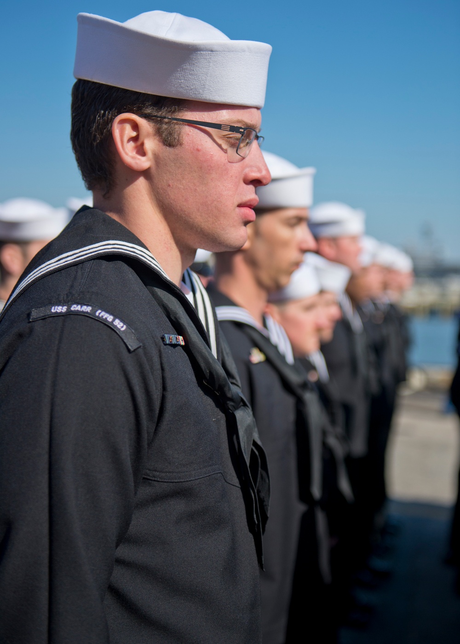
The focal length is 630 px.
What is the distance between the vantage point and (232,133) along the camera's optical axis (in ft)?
5.05

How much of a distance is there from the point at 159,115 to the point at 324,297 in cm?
261

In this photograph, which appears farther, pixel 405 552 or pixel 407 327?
pixel 407 327

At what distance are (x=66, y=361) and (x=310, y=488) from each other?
1979mm

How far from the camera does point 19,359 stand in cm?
115

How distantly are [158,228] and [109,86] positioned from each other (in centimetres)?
36

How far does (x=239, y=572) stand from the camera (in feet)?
4.81

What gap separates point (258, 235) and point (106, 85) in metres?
1.46

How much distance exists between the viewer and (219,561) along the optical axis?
1.40 metres

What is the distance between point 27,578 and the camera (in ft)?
3.52

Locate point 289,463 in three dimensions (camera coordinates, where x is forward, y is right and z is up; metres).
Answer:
(2.70, 0.25, -0.61)

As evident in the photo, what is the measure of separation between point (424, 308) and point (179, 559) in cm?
6371

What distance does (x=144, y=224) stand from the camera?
5.01 feet

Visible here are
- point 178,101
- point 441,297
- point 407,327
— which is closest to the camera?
point 178,101

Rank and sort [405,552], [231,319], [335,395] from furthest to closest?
[405,552] → [335,395] → [231,319]

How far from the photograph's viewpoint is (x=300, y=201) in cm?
302

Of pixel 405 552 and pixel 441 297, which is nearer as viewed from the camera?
pixel 405 552

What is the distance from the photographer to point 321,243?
5.70 meters

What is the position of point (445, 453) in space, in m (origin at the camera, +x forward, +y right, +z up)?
(8.56, 2.94, -1.80)

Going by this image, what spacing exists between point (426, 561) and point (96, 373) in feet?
18.1

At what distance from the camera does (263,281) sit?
288 centimetres

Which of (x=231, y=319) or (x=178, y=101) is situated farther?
(x=231, y=319)

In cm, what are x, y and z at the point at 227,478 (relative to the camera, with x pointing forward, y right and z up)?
(152, -1, -38)
